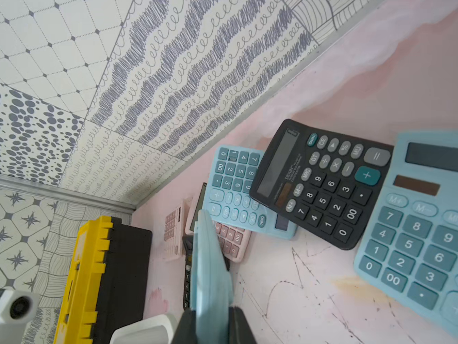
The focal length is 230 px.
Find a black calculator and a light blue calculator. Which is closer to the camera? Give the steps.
Black calculator: at (320, 173), depth ≈ 28.7 cm
Light blue calculator: at (450, 247), depth ≈ 18.9 cm
Comparison: 18.9 < 28.7
Closer: light blue calculator
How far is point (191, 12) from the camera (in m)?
0.344
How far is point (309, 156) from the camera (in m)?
0.303
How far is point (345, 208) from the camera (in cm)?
26.2
